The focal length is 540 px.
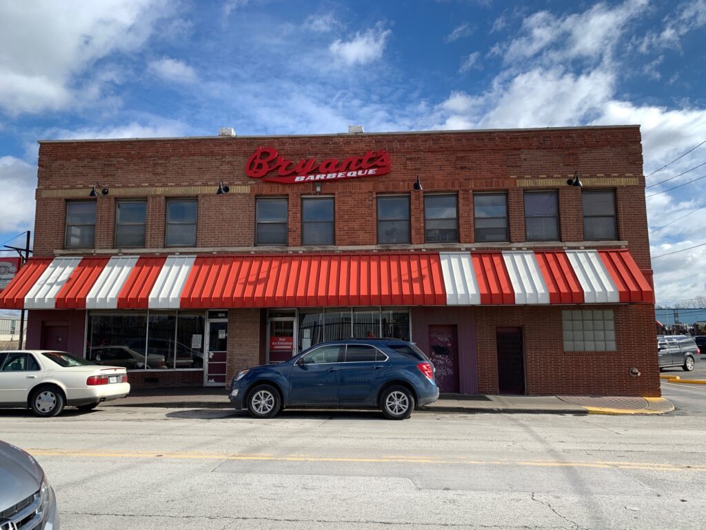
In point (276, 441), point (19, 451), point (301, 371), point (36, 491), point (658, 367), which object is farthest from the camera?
point (658, 367)

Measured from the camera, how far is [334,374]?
434 inches

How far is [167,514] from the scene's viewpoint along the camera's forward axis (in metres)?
4.82

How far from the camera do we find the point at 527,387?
1508 cm

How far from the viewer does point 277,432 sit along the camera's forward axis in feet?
30.4

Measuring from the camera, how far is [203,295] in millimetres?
14750

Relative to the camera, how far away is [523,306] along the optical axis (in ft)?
50.2

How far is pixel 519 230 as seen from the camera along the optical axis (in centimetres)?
1591

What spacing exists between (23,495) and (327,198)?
45.7ft

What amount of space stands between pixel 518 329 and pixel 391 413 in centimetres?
615

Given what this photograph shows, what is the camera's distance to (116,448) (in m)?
7.85

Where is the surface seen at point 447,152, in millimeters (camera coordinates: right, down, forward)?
(2889, -3414, 16422)

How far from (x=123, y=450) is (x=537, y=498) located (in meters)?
5.59

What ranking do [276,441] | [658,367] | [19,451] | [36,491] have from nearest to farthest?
[36,491] → [19,451] → [276,441] → [658,367]

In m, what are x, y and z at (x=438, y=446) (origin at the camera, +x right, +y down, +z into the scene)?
(1.28, 2.71, 8.06)

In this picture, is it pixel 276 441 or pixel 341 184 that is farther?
pixel 341 184

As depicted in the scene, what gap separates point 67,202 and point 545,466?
16080 mm

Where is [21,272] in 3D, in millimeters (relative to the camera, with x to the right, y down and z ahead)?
(-9736, 212, 15805)

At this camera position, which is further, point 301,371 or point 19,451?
point 301,371

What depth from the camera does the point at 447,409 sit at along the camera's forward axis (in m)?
12.7

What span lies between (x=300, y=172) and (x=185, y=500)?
12404mm

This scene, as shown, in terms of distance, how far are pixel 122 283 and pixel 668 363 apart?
24.0 metres

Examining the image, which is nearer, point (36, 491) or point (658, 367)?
point (36, 491)
